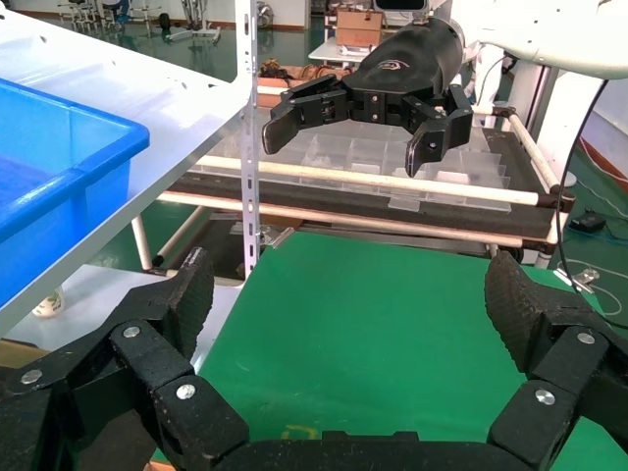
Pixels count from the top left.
Query: Does the camera see point x=500, y=210 at a greater distance than point x=583, y=336?
A. No
B. Yes
Result: B.
Query: Does the camera see point x=218, y=101 at a greater distance than point x=438, y=295?
A. Yes
B. No
Result: B.
Query: Does the camera see point x=485, y=387 at a greater distance than point x=390, y=183?
A. Yes
B. No
Result: B.
Query: Guess how far point x=563, y=112 is from the lens.
A. 143.6 centimetres
B. 87.9 centimetres
Result: A.
